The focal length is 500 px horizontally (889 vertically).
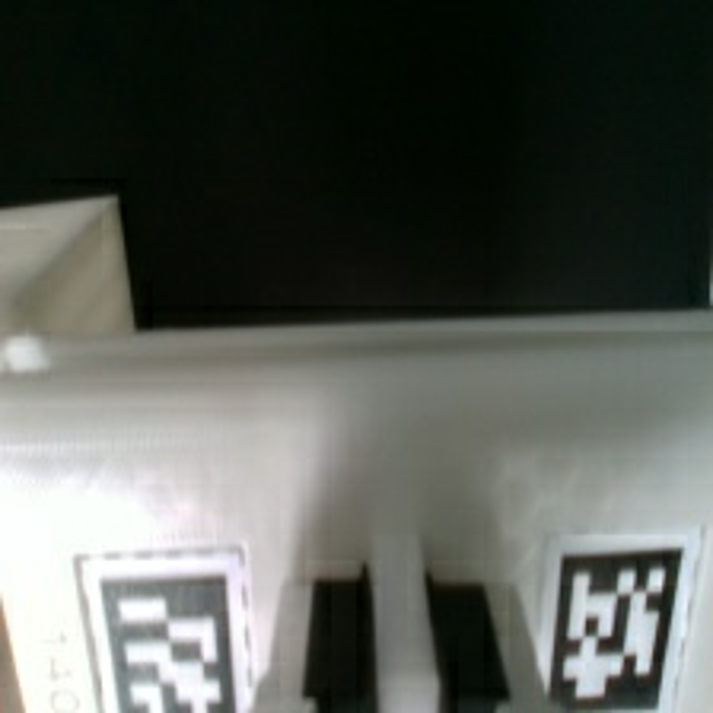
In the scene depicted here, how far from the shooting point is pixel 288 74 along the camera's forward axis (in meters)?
0.13

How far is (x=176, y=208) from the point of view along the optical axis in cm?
13.1

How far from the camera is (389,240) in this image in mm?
137

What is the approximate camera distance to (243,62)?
125mm

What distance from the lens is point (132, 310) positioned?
0.14 m

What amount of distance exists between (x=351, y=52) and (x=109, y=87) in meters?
0.06

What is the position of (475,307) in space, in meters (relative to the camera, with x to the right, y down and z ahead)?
(0.032, -0.007, 0.142)

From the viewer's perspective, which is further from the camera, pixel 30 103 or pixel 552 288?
pixel 552 288

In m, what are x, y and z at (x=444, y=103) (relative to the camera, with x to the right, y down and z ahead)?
(0.021, -0.036, 0.131)

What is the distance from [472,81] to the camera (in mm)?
130

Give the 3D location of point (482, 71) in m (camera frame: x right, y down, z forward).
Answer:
(0.031, -0.040, 0.130)

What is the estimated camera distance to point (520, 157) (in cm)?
13.5

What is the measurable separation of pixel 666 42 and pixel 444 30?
0.194 ft

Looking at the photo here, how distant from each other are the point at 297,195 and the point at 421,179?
0.03 metres

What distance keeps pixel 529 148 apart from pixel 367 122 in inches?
1.72

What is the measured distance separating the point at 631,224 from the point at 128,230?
137 mm

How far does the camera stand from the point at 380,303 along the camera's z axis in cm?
14.0

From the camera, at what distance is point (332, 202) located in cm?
13.4

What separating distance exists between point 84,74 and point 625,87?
5.41 inches
